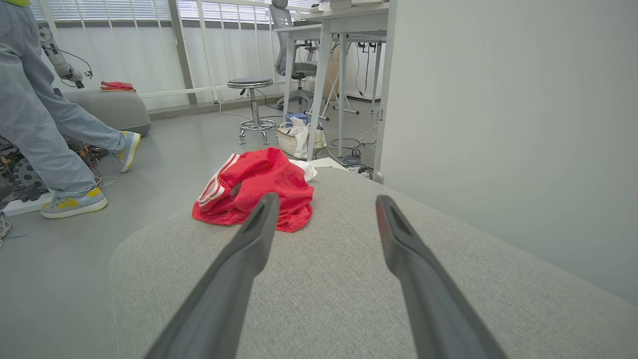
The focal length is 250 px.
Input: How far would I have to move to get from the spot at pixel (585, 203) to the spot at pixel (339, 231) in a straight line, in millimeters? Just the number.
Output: 464
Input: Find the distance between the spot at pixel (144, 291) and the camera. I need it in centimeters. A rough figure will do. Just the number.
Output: 32
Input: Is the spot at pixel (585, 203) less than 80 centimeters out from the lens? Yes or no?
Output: yes
